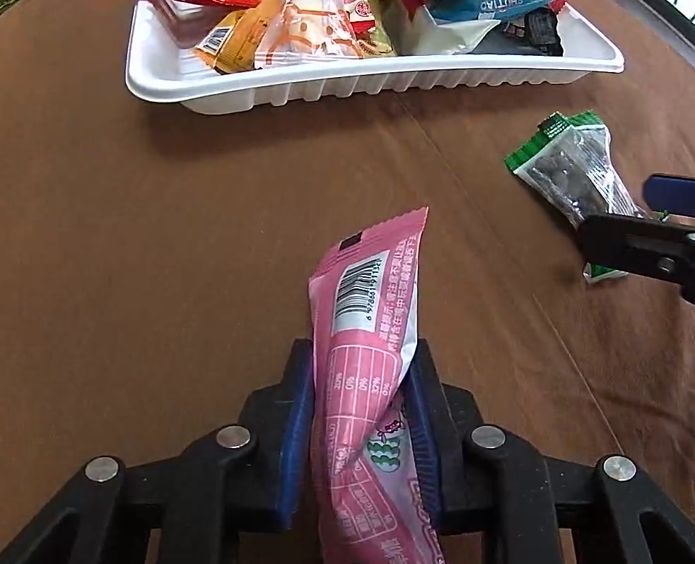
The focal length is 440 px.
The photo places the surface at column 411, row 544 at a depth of 79 millimeters.
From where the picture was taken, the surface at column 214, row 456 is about 72 millimeters away.
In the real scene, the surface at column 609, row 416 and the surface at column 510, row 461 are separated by 116 millimeters, point to point.
